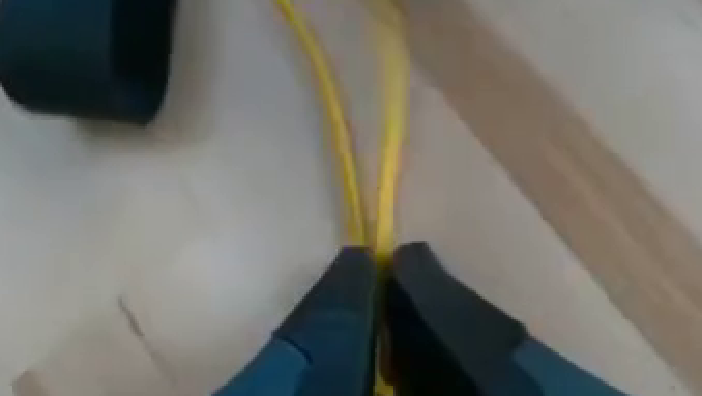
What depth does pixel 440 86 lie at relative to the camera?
113mm

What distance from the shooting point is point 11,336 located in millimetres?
115

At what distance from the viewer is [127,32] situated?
0.10 meters

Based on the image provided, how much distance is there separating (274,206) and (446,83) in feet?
0.12

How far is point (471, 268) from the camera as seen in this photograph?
4.29 inches

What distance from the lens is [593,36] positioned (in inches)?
4.40

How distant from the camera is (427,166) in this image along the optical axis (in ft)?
0.37

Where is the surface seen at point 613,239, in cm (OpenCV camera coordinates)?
(4.1, 0.6, 10.8)

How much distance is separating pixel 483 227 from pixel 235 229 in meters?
0.04

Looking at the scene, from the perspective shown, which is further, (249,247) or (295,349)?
(249,247)

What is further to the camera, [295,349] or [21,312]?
[21,312]

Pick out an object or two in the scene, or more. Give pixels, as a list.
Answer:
- yellow rubber band (359, 100)

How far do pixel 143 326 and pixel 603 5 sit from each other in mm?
94

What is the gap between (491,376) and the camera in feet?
0.22

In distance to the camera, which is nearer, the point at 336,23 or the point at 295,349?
the point at 295,349

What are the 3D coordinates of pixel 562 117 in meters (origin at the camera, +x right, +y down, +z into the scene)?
(0.034, -0.013, 0.111)

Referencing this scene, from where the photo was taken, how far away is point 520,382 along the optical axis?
0.07 m
